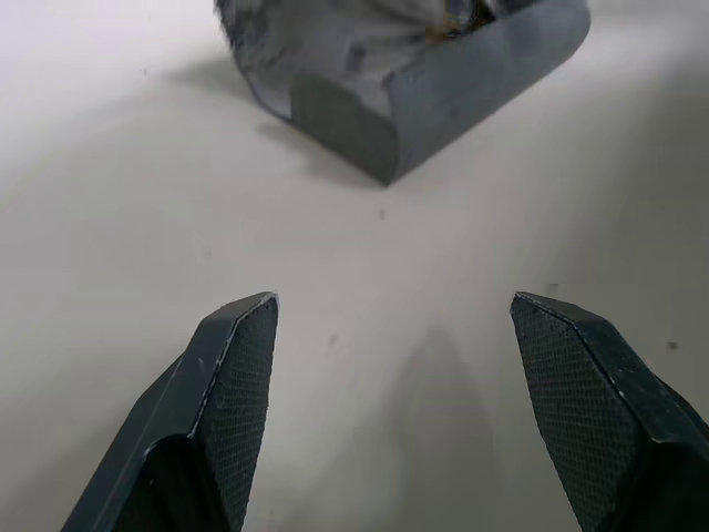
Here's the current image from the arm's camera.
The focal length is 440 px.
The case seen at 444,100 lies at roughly 6.2 in from the camera.
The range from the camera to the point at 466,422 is 4.1 in.
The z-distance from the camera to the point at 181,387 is 2.5 in.
